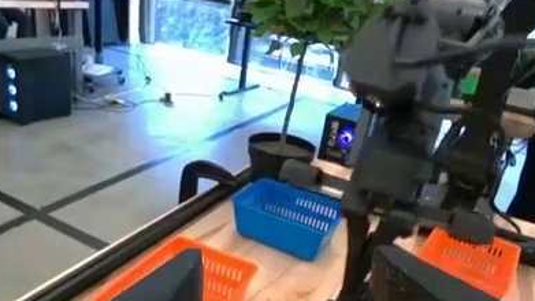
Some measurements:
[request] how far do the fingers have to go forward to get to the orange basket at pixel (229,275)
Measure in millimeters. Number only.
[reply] 361
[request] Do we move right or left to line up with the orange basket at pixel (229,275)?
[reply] left
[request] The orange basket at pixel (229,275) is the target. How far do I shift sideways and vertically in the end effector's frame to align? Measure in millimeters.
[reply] 32 to the left, then 217 down
